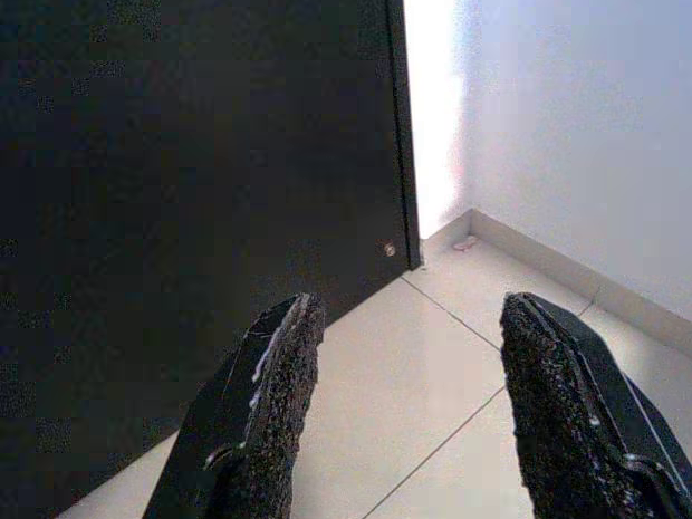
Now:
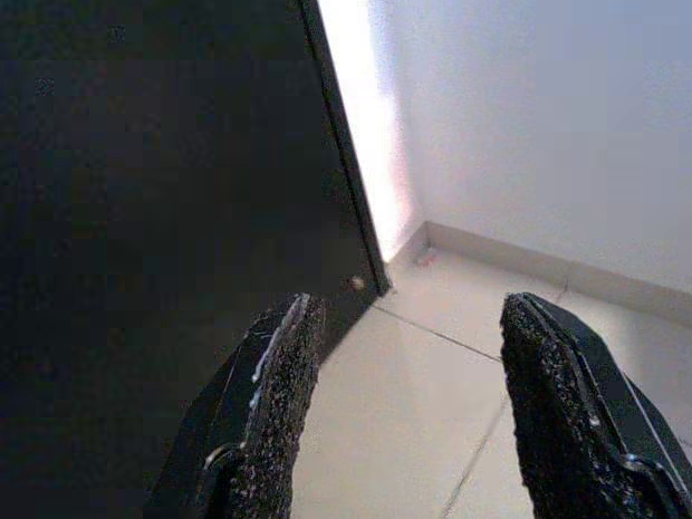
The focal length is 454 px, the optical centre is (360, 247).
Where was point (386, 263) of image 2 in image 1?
[422, 241]
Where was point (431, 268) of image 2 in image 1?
[466, 255]
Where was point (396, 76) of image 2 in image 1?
[468, 60]
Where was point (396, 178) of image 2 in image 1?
[449, 160]
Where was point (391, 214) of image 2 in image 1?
[438, 195]
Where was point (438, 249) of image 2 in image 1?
[477, 238]
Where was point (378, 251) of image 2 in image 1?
[417, 228]
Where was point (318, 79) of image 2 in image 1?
[388, 50]
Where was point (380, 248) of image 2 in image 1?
[418, 225]
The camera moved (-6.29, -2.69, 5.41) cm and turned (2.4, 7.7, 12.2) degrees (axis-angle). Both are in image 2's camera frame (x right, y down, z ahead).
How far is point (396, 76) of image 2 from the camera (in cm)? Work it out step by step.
Same point in image 1: (468, 60)
Lens distortion: small
Without the rotation = (468, 60) rotated by (-2.4, -7.7, -12.2) degrees = (366, 73)
Parallax in x = 366 - 396 = -30 px
Pixels from centre = 366 - 360 = 6 px
Depth = (focal length * move right - pixels from centre * move ahead) / parallax = (454 * (-6.29) - 6 * 5.41) / (-30) = (-2855.66 - 32.46) / (-30) = -2888.12 / (-30) = 96.3 cm
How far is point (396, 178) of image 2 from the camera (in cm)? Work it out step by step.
Same point in image 1: (449, 160)
Lens distortion: small
Without the rotation = (449, 160) rotated by (-2.4, -7.7, -12.2) degrees = (369, 171)
Parallax in x = 369 - 396 = -27 px
Pixels from centre = 369 - 360 = 9 px
Depth = (focal length * move right - pixels from centre * move ahead) / parallax = (454 * (-6.29) - 9 * 5.41) / (-27) = (-2855.66 - 48.69) / (-27) = -2904.35 / (-27) = 107.6 cm
